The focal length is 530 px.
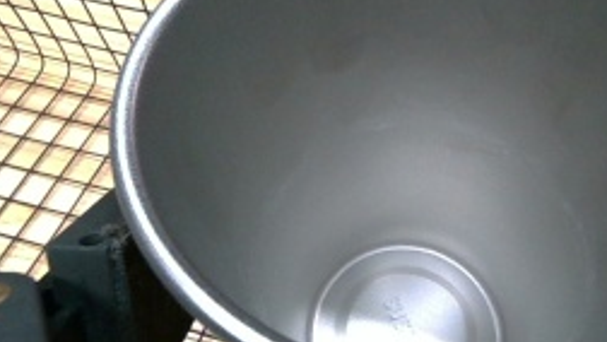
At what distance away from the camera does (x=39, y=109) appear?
0.232 metres

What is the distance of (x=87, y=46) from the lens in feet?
0.821

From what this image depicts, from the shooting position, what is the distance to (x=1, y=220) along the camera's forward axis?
203 millimetres

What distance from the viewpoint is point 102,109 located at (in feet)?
0.750

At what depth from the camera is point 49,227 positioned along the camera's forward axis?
0.651ft

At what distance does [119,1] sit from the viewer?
0.269 metres

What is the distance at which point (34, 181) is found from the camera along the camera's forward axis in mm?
211

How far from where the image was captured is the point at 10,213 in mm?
204
